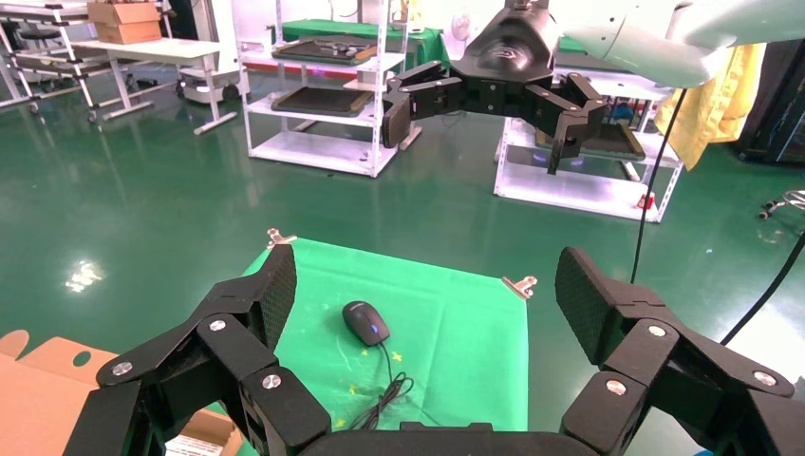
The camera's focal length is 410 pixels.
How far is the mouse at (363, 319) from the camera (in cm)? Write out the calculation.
Actual size ≈ 8.9 cm
Endpoints: (351, 302), (380, 343)
Size in pixels = √((380 − 351)² + (343 − 302)²) = 50 px
Distance from the camera = focal length × actual size / size in pixels = 410 × 8.9 / 50 = 73.0 cm
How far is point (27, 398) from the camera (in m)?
0.590
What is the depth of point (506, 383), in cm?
65.8
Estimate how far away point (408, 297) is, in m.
0.806
